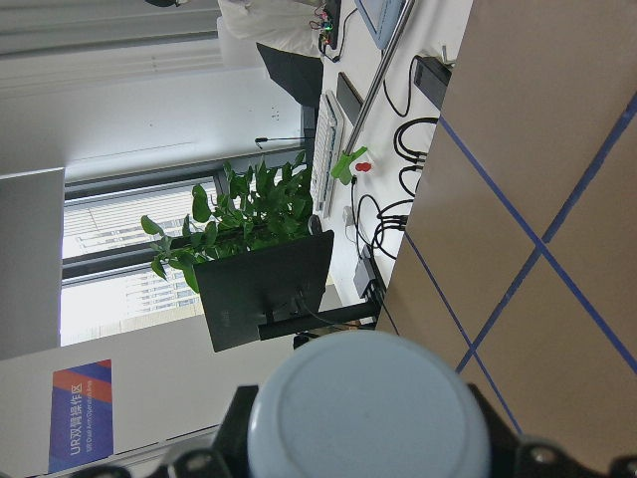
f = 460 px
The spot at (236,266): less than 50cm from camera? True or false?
false
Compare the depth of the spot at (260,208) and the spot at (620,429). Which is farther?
the spot at (260,208)
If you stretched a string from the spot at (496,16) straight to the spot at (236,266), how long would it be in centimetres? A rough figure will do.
around 70cm
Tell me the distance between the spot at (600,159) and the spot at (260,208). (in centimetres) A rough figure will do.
around 276cm
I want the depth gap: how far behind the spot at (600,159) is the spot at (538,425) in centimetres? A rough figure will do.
around 16cm
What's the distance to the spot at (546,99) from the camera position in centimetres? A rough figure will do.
around 45cm
